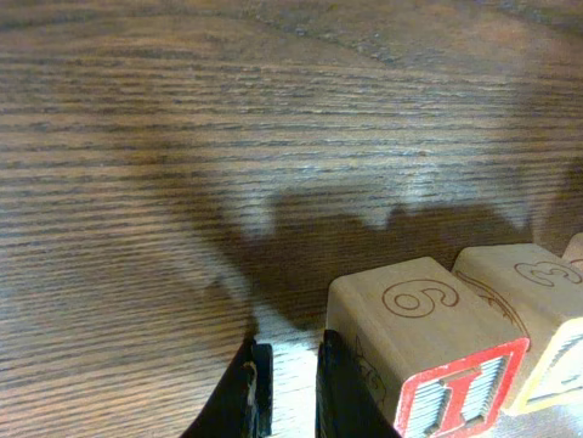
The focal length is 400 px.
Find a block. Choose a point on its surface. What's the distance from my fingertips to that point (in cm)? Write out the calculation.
Where the fingertips would meet: at (276, 359), depth ≈ 9.5 cm
Block: at (437, 348), depth ≈ 7.4 cm
Forward = object depth − fingertip depth = 7.4 − 9.5 = -2.1 cm
Right of the fingertips ≈ 3.1 cm
Down from the fingertips ≈ -1.0 cm
Straight-line distance = √(forward² + right² + down²) = √((-2.1)² + 3.1² + (-1.0)²) = 3.9 cm
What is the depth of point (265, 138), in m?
0.072
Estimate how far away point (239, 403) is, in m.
0.065
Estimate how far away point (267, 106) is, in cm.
7.0
